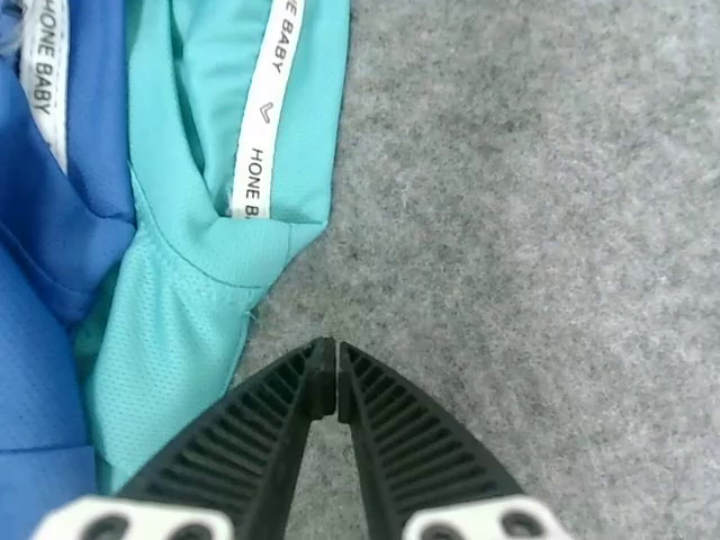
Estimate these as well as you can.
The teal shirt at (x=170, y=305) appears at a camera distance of 0.134 meters.
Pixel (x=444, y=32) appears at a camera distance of 0.149 meters.
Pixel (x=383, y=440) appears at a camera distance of 0.092 meters.
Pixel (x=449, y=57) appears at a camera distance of 0.148 meters.
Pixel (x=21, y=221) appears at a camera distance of 0.124 meters.
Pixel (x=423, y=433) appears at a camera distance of 0.092 meters.
